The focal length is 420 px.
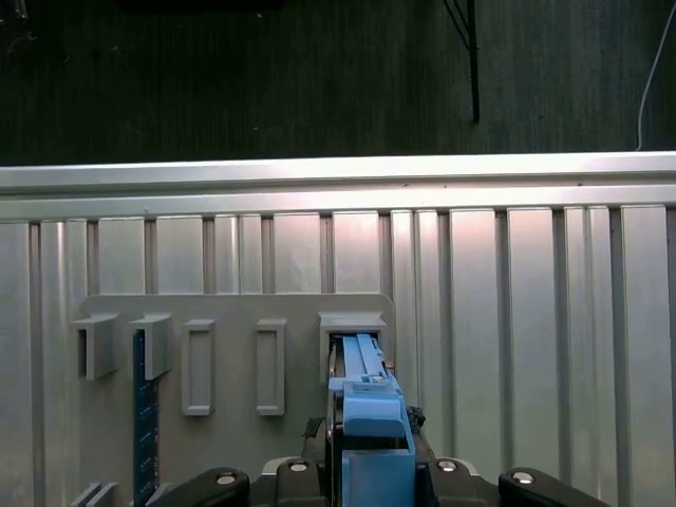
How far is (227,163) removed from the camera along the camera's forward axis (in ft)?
0.923

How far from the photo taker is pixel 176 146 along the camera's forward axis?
1098 millimetres

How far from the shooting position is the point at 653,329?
285 mm

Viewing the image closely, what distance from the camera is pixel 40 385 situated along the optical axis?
27.8 centimetres

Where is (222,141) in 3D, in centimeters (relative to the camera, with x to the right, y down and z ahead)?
(-30.0, -31.1, 109.9)

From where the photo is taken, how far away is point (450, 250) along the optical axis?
28.5cm

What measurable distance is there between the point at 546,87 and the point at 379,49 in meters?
0.462

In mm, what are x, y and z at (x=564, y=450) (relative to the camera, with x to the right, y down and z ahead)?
(157, 131, 285)

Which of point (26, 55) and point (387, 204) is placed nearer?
point (387, 204)

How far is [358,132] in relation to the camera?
1.103 metres

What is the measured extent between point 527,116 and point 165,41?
0.988 m

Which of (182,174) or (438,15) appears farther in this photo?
(438,15)

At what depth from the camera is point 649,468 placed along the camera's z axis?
28.3cm

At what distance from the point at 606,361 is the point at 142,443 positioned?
30.7 centimetres

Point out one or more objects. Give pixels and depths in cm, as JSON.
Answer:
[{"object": "holder plate", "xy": [233, 437], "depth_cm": 27.2}]

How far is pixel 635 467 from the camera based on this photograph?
11.16 inches

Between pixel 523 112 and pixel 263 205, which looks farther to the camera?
pixel 523 112

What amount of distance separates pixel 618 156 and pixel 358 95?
90.7 centimetres
